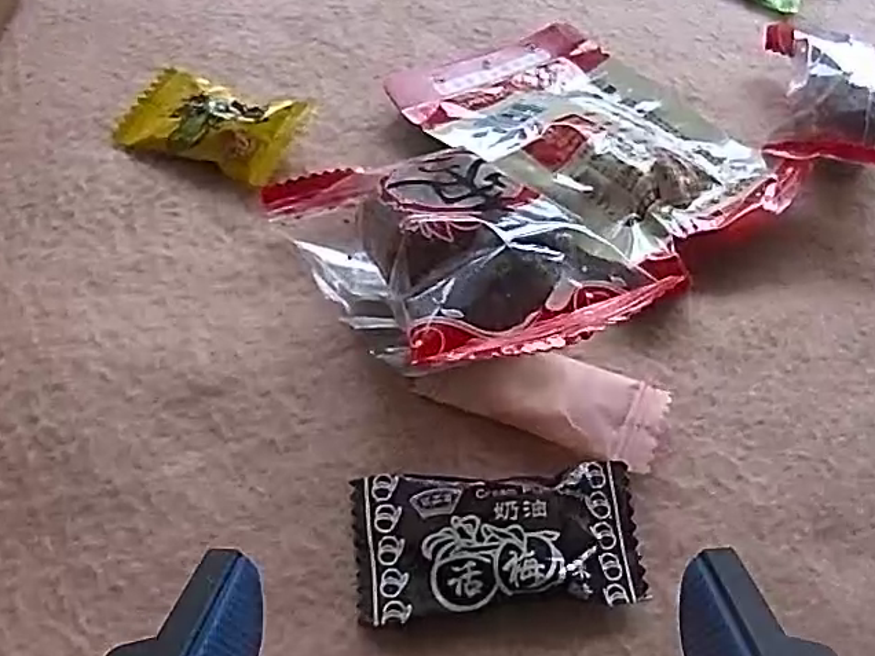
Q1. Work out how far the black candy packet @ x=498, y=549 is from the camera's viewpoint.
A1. roughly 13.8 cm

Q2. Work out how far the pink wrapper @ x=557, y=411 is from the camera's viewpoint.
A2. roughly 16.1 cm

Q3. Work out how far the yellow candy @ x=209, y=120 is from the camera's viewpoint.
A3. roughly 19.5 cm

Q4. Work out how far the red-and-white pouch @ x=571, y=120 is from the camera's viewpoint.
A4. roughly 21.0 cm

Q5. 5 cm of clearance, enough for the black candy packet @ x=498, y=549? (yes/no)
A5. yes

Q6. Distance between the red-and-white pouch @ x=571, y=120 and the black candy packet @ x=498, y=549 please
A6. roughly 11.8 cm

